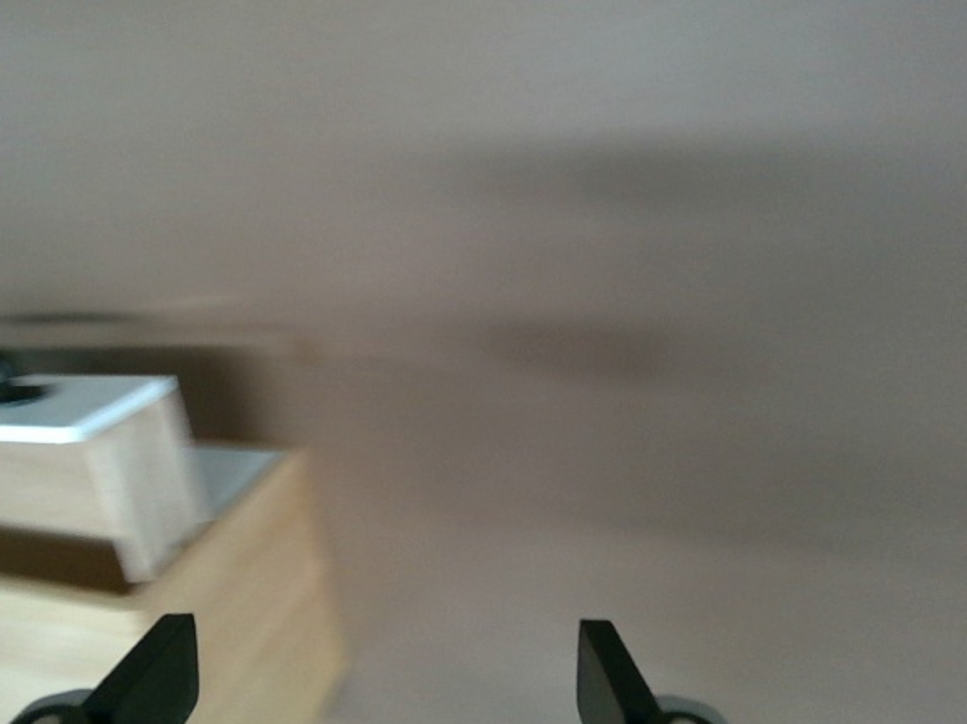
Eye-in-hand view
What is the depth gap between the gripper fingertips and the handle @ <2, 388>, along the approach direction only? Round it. 9 inches
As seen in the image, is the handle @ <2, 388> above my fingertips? yes
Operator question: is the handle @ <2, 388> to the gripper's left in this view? yes
